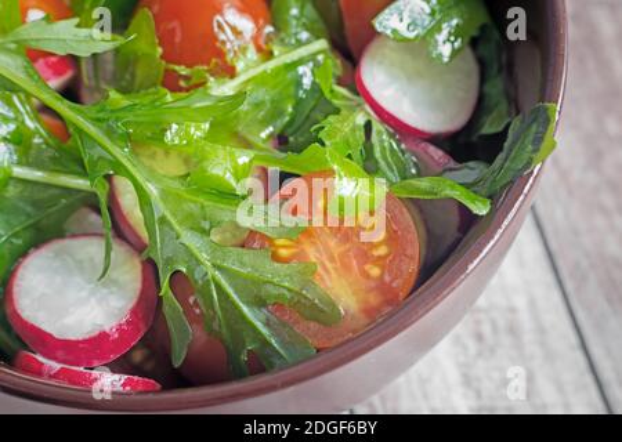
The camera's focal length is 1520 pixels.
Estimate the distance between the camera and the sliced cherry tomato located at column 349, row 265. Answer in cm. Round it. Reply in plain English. Measured from the camera, the sliced cherry tomato located at column 349, row 265 is 26 cm away.
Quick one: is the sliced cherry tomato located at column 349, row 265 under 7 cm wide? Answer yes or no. yes
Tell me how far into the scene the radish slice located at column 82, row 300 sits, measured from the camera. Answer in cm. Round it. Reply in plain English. The radish slice located at column 82, row 300 has a depth from the camera of 26 cm.
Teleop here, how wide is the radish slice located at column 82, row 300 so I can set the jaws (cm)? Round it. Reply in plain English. Measured across, the radish slice located at column 82, row 300 comes to 3 cm.
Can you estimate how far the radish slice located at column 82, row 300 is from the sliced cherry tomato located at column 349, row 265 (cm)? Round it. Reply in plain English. Measured in 3D, the distance from the sliced cherry tomato located at column 349, row 265 to the radish slice located at column 82, row 300 is 5 cm.
